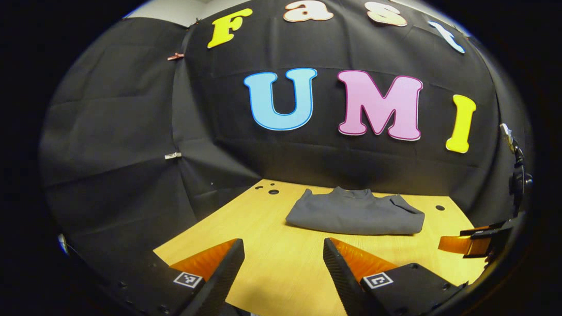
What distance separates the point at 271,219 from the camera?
573 millimetres

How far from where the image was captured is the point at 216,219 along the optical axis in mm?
572

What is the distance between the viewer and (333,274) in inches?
4.01

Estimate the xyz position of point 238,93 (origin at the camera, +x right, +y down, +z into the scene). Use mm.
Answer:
(-213, -364, 751)

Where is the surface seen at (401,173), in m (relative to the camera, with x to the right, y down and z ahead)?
(0.547, 0.069, 0.603)

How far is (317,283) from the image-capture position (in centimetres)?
27.3

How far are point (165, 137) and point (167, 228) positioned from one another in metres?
0.57

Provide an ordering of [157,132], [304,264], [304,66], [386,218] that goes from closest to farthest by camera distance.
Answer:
[304,264]
[386,218]
[304,66]
[157,132]

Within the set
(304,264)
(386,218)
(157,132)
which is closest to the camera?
(304,264)

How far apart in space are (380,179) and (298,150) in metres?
0.42

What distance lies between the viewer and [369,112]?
56.2cm

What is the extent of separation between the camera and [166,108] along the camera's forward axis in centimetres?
72.8

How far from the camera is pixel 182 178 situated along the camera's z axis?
2.676ft

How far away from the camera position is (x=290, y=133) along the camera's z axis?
29.19 inches

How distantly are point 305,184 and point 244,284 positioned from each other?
0.64m

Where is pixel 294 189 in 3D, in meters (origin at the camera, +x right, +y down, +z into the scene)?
(0.071, 0.181, 0.823)

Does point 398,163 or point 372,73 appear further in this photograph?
point 398,163

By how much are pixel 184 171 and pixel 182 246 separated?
1.792 feet

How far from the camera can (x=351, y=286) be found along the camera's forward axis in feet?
0.21

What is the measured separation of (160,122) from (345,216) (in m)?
1.00

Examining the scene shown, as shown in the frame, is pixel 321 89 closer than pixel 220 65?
Yes

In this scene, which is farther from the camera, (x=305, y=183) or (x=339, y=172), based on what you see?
(x=305, y=183)

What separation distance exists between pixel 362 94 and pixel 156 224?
121.3 cm
